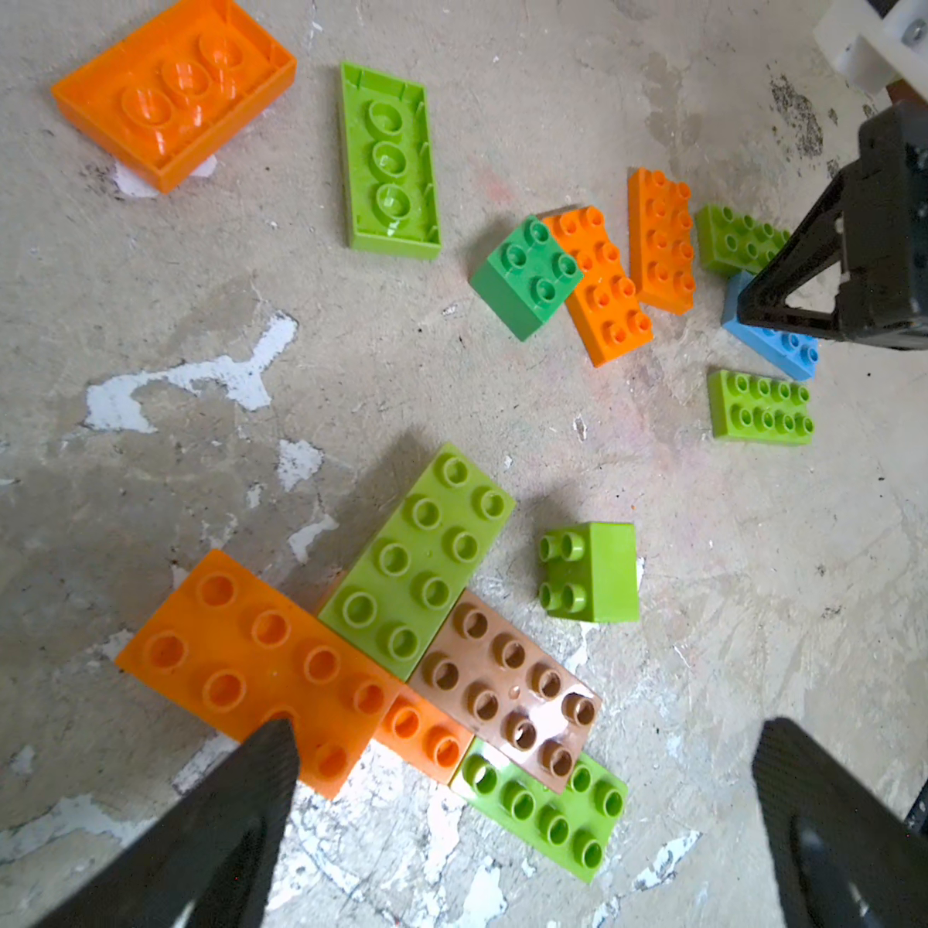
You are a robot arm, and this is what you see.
Prompt: How far are the tips of the gripper jaws from the orange brick near (x=233, y=652)?
A) 17.1 cm
B) 8.6 cm
C) 67.6 cm
D) 34.0 cm
Response: B

Prompt: In the camera's picture, would you move the gripper up or down to point at the lime brick near (x=568, y=823)?
A) down
B) up
Response: A

Prompt: How much farther forward along the tool axis is the lime brick near (x=568, y=823) than the fingertips?
A) 8.2 cm
B) 16.7 cm
C) 4.1 cm
Response: C

Prompt: left or right of the gripper, the lime brick near (x=568, y=823)?
A) left
B) right
Response: B

